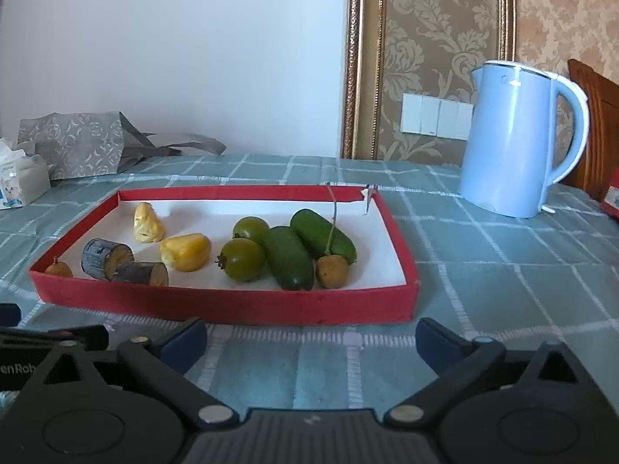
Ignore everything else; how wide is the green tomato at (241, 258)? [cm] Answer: About 3.6 cm.
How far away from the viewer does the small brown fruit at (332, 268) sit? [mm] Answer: About 248 mm.
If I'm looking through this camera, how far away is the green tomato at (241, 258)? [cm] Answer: About 24.8 cm.
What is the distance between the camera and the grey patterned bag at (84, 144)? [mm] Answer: About 491 mm.
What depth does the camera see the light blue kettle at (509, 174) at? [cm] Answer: About 41.4 cm.
